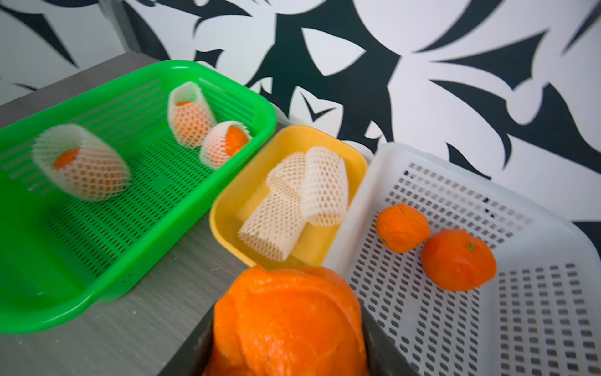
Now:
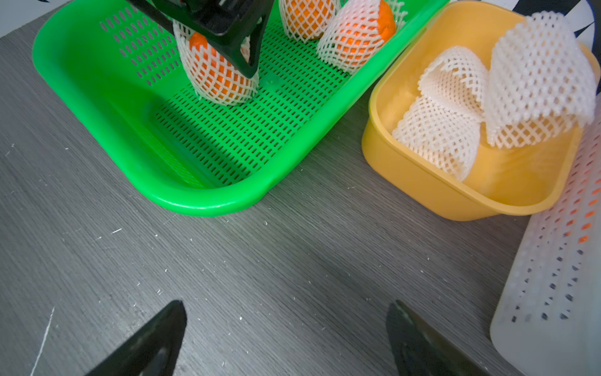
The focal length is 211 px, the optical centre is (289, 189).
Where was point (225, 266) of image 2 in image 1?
[86, 362]
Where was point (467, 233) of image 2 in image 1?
hidden
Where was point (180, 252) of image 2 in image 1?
[43, 355]
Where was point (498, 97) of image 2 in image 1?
[303, 197]
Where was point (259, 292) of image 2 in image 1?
out of view
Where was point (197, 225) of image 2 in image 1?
[66, 325]
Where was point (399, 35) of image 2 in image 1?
[223, 167]
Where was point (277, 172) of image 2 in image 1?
[100, 287]
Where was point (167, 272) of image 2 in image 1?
out of view
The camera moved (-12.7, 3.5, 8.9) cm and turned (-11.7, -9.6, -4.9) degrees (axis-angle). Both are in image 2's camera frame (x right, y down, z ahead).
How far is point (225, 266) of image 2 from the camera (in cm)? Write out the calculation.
In image 1: (86, 362)
Lens distortion: small, but non-square pixels can throw off triangulation
Estimated depth ≈ 20.3 cm
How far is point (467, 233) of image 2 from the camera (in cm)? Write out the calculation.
In image 1: hidden, so can't triangulate
Estimated depth ≈ 21.2 cm
